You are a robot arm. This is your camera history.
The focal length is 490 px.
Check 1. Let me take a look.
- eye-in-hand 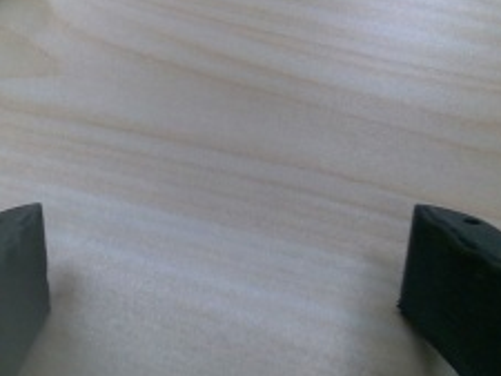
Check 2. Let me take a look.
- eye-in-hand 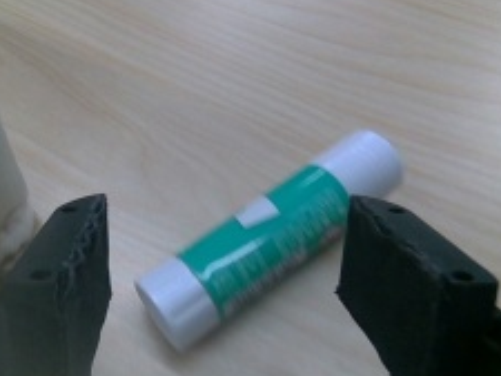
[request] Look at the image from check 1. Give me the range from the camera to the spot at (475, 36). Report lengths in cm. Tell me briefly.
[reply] Looks like 15.7 centimetres.
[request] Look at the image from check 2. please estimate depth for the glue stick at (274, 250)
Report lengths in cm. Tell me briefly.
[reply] Depth: 15.0 centimetres.
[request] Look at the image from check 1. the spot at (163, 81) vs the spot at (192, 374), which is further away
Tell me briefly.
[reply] The spot at (163, 81).
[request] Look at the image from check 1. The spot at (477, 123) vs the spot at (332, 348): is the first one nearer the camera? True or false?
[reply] false
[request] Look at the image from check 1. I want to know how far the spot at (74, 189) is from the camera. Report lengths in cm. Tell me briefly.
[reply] Close to 11.4 centimetres.
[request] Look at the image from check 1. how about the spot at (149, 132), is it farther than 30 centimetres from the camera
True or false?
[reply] false
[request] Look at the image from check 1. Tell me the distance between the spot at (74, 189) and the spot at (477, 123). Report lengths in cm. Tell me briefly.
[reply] Around 10.8 centimetres.
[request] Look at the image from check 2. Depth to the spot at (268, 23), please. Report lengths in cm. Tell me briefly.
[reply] Estimated at 24.8 centimetres.
